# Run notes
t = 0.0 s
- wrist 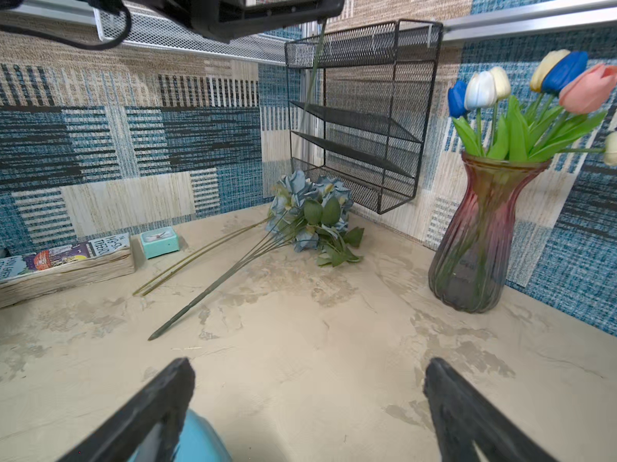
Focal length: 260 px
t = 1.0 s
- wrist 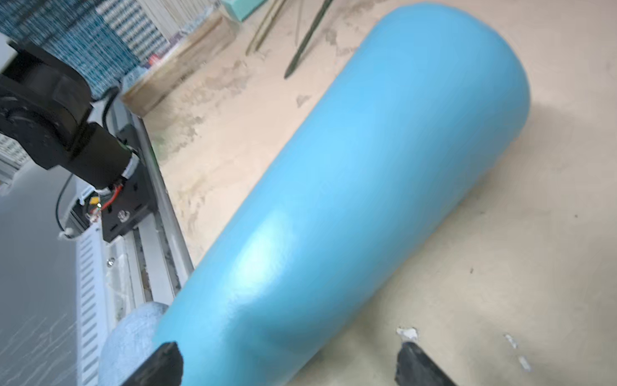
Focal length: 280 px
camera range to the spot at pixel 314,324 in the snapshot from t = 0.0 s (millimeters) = 371
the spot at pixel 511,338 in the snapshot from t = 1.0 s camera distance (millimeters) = 146
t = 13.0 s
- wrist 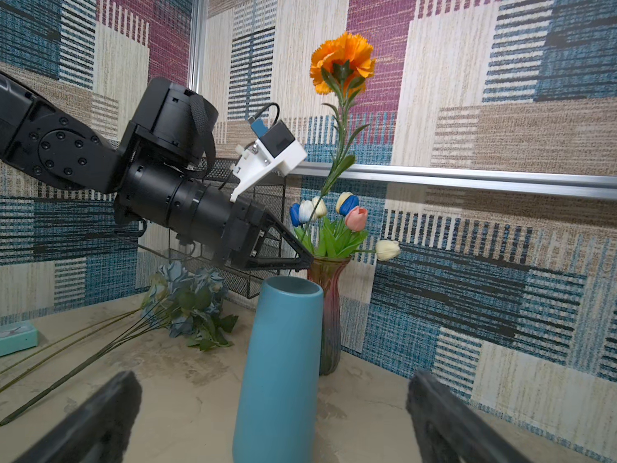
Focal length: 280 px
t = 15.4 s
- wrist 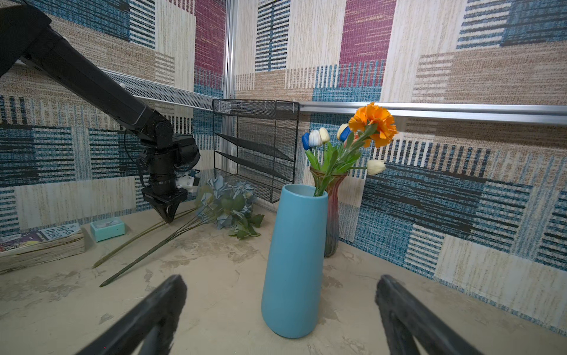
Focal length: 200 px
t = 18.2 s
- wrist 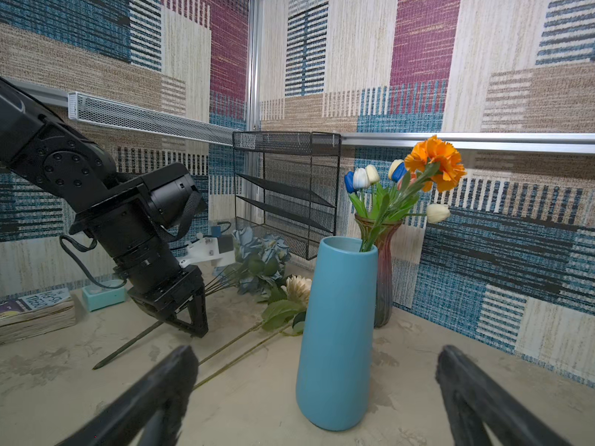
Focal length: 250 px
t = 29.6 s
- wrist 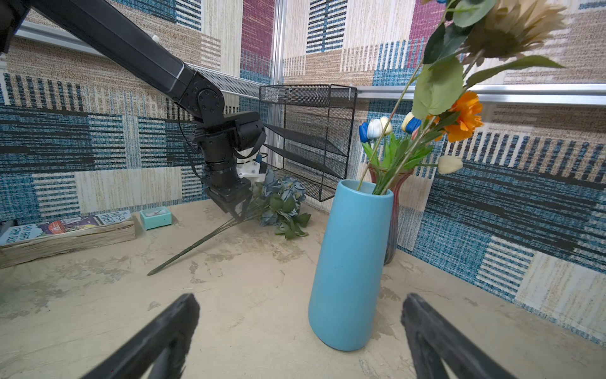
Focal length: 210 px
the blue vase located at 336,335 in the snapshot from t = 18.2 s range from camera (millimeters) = 289
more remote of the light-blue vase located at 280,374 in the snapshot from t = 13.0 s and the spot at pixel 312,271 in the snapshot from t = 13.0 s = spot at pixel 312,271 in the snapshot from t = 13.0 s
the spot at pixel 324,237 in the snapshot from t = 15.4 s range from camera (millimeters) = 304
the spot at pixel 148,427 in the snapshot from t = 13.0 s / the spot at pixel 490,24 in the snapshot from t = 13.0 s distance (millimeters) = 808
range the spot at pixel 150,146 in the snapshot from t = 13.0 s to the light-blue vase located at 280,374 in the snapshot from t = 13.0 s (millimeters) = 253
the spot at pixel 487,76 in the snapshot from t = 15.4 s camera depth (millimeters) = 427
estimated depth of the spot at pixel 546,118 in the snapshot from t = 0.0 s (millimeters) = 301
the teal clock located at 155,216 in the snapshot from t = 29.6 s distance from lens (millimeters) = 537
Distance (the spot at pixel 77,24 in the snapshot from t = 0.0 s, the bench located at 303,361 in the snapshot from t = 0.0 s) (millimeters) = 667
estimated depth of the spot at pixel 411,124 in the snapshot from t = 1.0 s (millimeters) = 121
